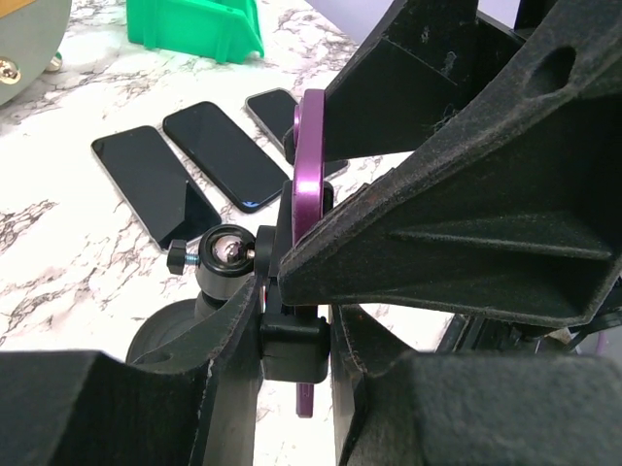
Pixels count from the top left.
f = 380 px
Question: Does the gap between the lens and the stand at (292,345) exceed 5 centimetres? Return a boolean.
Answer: true

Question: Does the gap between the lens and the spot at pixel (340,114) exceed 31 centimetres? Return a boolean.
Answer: false

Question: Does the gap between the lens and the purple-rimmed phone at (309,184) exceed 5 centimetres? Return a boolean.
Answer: true

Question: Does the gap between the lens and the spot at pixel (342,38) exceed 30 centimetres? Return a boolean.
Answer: true

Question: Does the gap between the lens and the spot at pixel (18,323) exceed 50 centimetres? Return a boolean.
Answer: false

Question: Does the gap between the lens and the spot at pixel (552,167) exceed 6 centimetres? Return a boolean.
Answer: true

